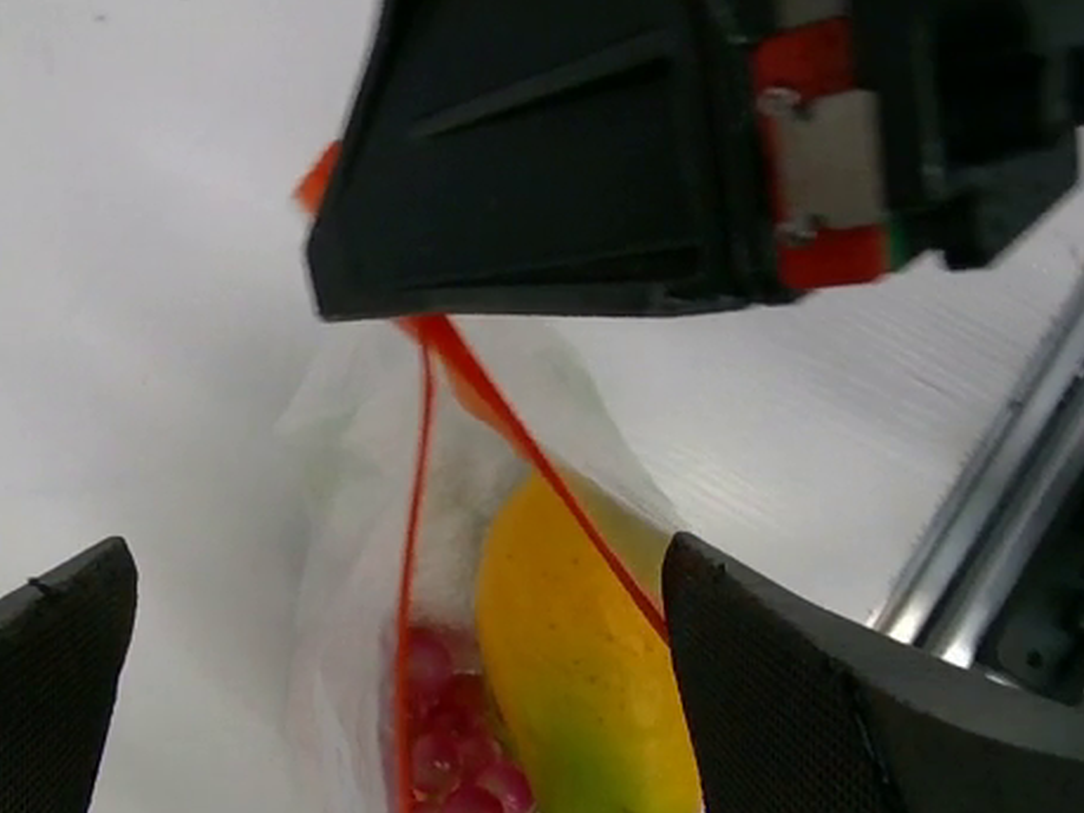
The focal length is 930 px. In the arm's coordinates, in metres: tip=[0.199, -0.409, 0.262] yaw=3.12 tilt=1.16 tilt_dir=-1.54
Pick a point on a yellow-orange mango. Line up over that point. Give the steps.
Yellow-orange mango: at (589, 677)
Spot straight below the gripper: (476, 648)
Offset right in the image ≈ 0.036 m
Offset up in the image ≈ -0.016 m
Image right, in the arm's axes = (cos(yaw), sin(yaw)) = (cos(3.12), sin(3.12)) = (-1.000, 0.022)
Image up, in the arm's axes = (-sin(yaw), cos(yaw)) = (-0.022, -1.000)
Move = offset right · image right + offset up · image up = 0.036 · (-1.000, 0.022) + (-0.016) · (-0.022, -1.000) = (-0.036, 0.017) m
Target = tip + move = (0.199, -0.409) + (-0.036, 0.017) = (0.163, -0.392) m
Length of the move = √((-0.036)² + 0.017²) = 0.040 m
Already lined up (within 0.02 m)? 0.040 ≥ 0.02, so no
